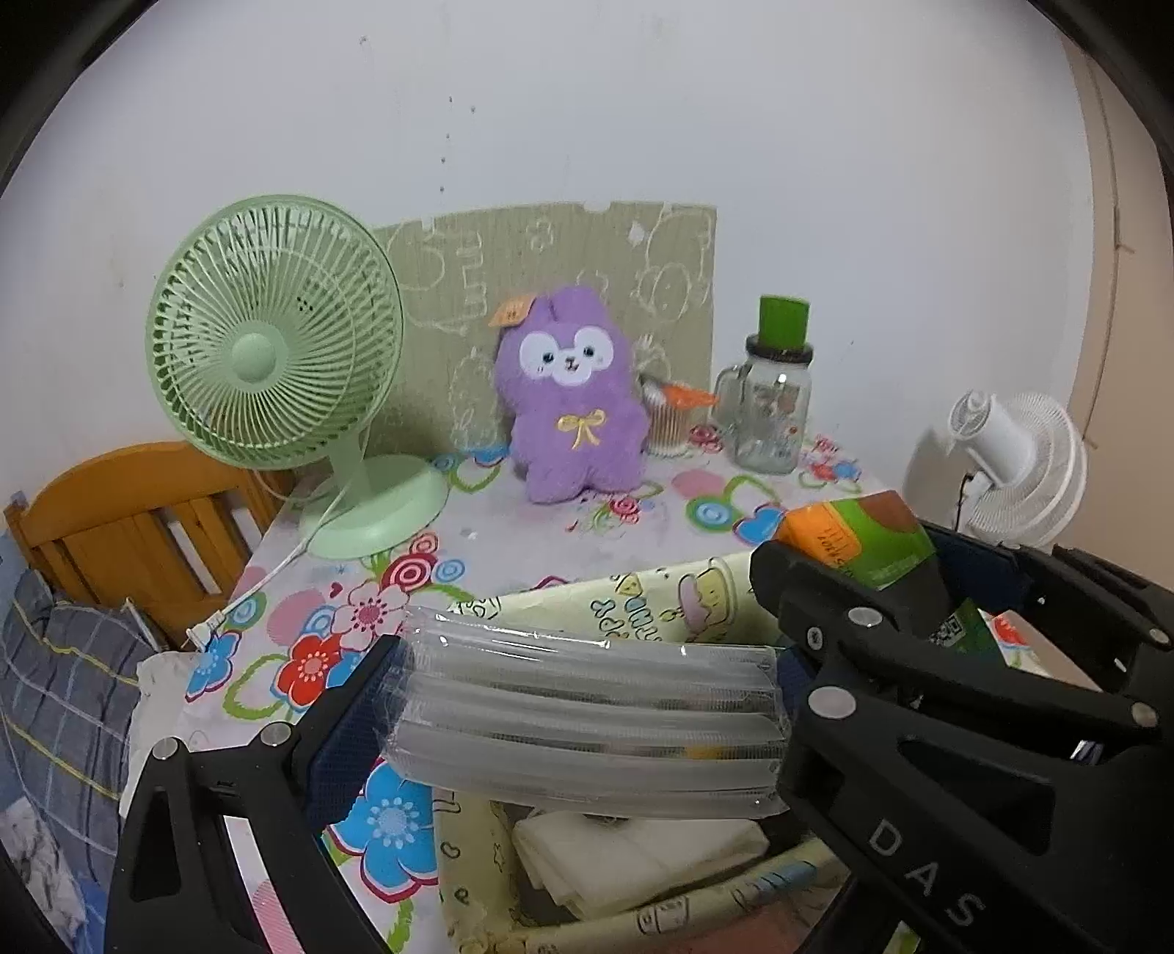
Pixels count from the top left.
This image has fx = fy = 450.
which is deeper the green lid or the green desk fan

The green lid.

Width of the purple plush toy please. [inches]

Approx. 4.8 in.

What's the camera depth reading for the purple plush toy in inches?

Approx. 16.0 in.

